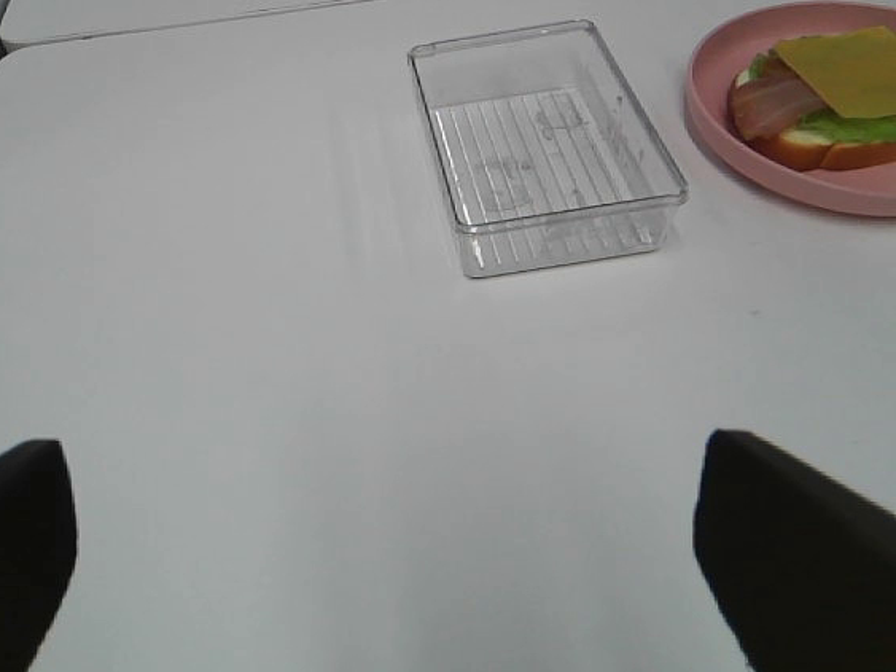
Tell me the sideways distance I'd have to cover to line up with the plate @ (x=858, y=191). Right by 28.2 cm.
The plate @ (x=858, y=191) is how far from the camera? 46.3 cm.
